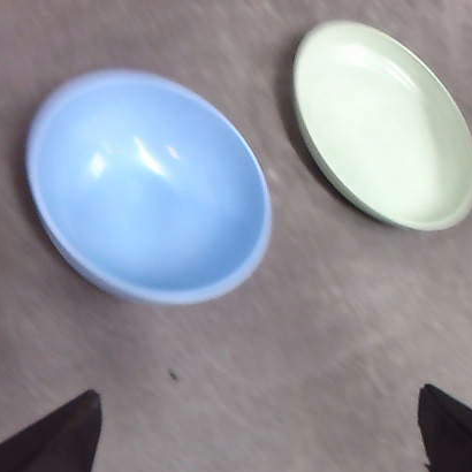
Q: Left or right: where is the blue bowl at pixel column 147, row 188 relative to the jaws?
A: Looks like left.
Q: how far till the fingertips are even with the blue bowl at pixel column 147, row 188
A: Around 23.1 centimeters to go.
